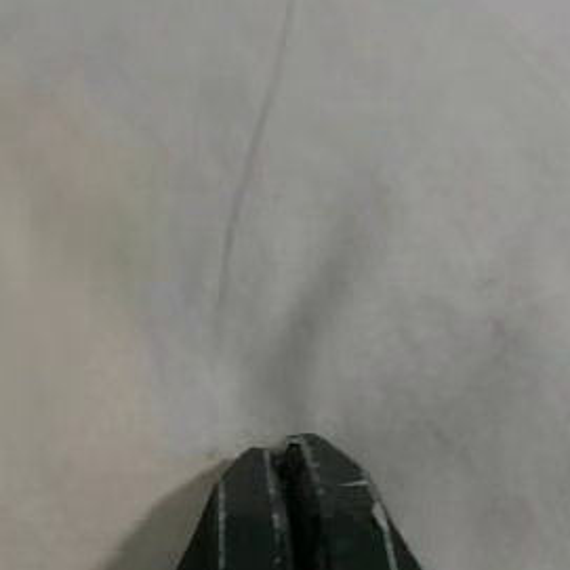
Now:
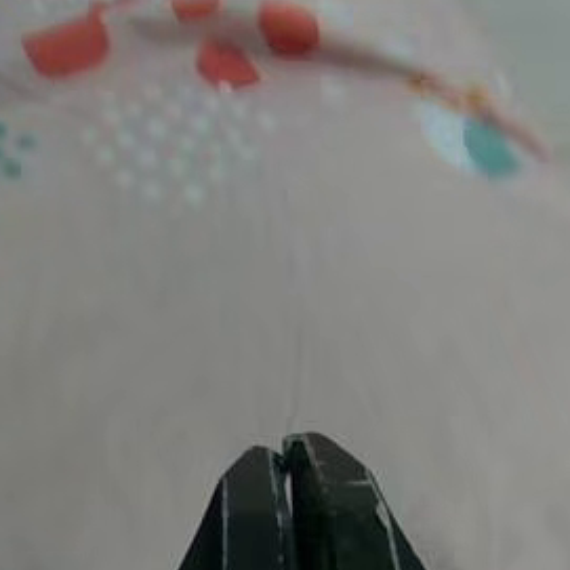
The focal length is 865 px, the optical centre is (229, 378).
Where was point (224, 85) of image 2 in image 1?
out of view
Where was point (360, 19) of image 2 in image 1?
out of view
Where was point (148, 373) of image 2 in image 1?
[42, 79]
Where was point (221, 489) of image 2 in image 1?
on the gripper
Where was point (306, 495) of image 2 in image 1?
on the gripper
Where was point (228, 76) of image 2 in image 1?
out of view
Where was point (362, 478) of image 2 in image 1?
on the gripper
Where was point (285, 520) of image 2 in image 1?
on the gripper
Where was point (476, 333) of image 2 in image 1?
out of view
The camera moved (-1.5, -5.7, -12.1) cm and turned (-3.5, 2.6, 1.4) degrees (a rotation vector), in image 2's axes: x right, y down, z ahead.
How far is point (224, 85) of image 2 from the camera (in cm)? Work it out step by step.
In image 1: out of view, so can't triangulate
Depth by eye ≈ 30.8 cm
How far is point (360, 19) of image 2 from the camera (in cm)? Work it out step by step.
In image 1: out of view, so can't triangulate
Depth by eye ≈ 33.5 cm
